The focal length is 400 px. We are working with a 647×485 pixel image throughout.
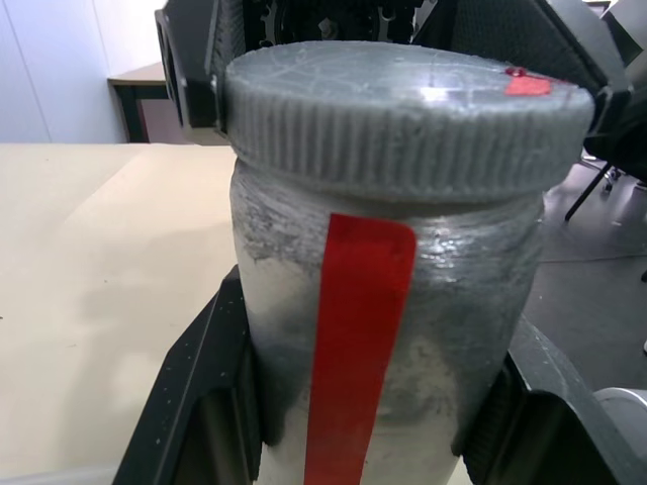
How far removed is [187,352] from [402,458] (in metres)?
0.038

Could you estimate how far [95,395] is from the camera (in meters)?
0.192

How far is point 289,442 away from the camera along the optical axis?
66mm

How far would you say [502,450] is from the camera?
0.206 feet

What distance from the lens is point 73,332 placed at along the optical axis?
22.8 centimetres

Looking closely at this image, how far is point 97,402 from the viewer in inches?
7.43

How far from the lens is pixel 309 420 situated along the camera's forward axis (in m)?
0.061

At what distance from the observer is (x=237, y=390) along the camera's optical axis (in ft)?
0.189

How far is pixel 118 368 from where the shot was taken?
0.678 ft

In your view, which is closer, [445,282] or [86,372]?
[445,282]

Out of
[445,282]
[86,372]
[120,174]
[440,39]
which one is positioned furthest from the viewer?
[120,174]

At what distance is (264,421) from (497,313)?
0.142 feet

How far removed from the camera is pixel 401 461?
0.064m

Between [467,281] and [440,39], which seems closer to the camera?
[467,281]

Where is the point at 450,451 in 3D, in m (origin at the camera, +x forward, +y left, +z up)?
(0.067, -0.022, -0.035)

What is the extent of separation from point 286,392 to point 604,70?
66 mm

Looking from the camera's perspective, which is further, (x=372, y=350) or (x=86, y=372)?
(x=86, y=372)

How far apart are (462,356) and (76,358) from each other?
8.76 inches

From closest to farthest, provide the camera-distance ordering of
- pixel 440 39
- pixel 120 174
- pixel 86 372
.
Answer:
1. pixel 440 39
2. pixel 86 372
3. pixel 120 174

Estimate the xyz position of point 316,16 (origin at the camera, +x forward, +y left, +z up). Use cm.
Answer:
(10.3, 0.2, 5.9)

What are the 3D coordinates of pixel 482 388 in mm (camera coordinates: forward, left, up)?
(61, -25, -23)

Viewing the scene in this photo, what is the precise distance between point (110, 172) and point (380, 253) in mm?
487
